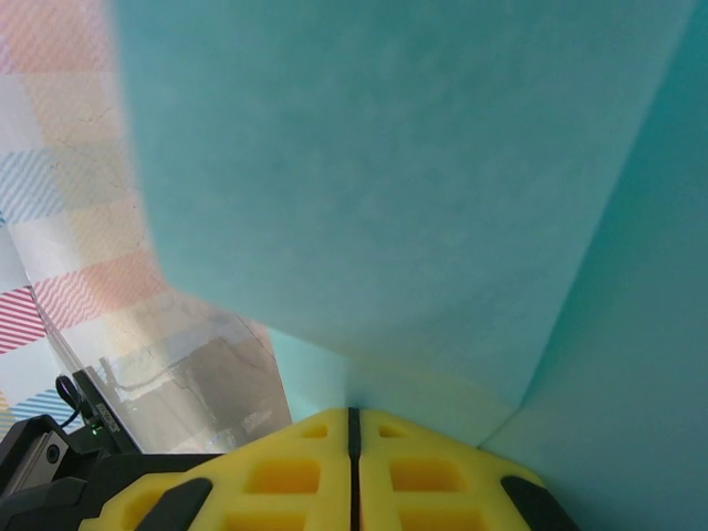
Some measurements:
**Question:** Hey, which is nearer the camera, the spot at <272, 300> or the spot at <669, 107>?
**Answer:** the spot at <669, 107>

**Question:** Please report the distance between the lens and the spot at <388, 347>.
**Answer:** 7.7 cm

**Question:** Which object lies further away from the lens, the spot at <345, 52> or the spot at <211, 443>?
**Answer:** the spot at <211, 443>

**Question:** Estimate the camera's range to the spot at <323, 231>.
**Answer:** 7.7 cm

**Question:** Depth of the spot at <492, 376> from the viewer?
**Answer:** 6.3 cm

